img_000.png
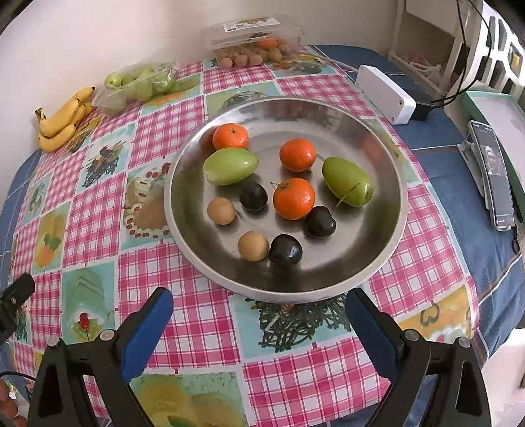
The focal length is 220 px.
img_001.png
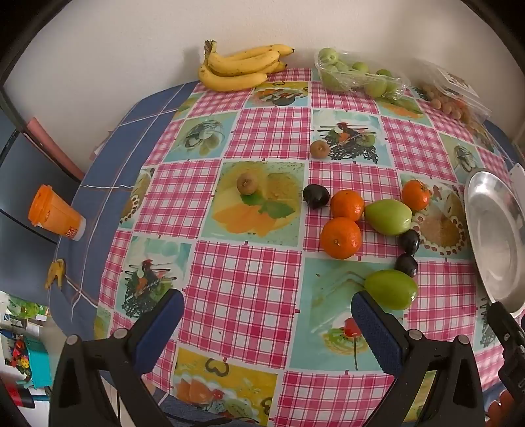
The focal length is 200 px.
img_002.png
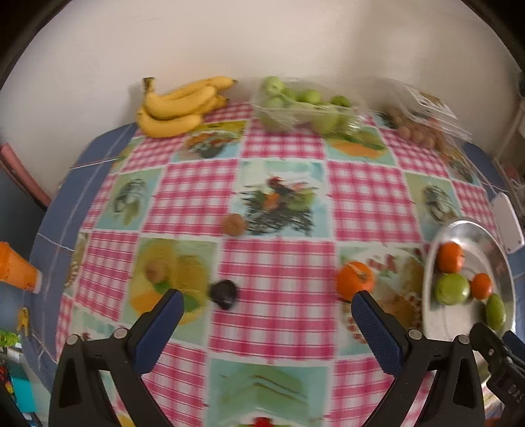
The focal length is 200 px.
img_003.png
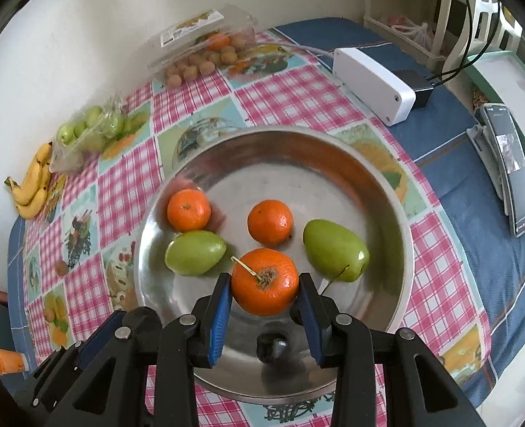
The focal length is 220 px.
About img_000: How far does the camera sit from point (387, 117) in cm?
25.8
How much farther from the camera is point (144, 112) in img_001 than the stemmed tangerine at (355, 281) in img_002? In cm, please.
26.5
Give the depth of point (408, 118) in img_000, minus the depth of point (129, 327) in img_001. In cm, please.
4.1
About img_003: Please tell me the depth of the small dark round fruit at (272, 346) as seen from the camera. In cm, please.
13.7
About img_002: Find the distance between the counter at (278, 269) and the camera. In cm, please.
20.0
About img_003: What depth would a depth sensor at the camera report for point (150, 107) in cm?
30.2
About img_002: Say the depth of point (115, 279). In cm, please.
20.5
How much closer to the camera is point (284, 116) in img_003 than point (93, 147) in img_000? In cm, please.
6.9
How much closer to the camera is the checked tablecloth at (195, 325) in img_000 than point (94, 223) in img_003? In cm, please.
8.1
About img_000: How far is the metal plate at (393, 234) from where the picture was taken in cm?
15.1
